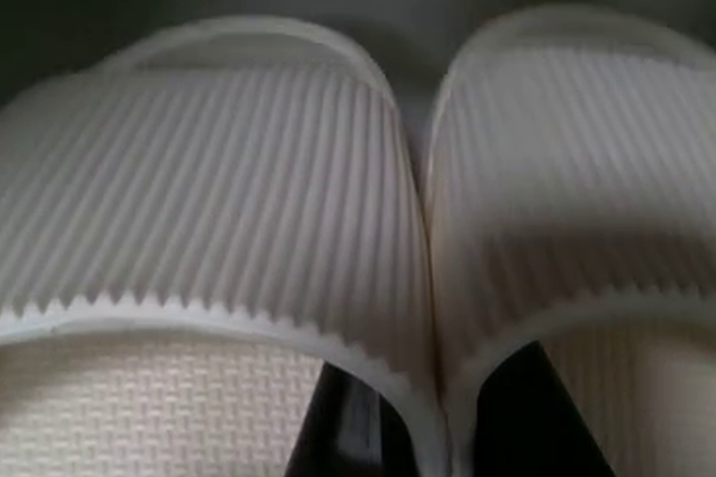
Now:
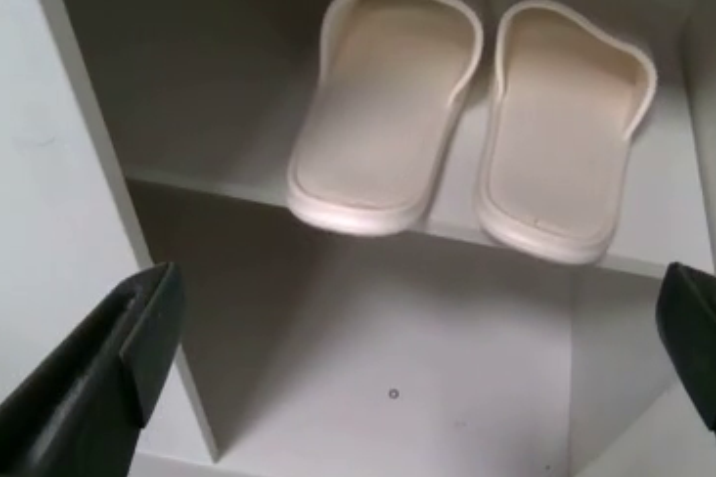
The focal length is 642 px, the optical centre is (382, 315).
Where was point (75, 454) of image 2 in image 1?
on the gripper
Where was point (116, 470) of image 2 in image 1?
on the gripper
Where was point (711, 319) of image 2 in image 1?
on the gripper
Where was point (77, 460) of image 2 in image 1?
on the gripper
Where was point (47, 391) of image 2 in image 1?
on the gripper
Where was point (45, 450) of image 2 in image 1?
on the gripper
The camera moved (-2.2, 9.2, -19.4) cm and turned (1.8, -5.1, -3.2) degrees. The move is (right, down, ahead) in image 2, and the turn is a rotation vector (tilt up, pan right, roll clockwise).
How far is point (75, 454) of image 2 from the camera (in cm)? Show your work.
In image 1: it moves with the camera, so can't triangulate
Depth by eye ≈ 8.0 cm
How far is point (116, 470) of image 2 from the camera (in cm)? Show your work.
In image 1: it moves with the camera, so can't triangulate
Depth by eye ≈ 9.4 cm
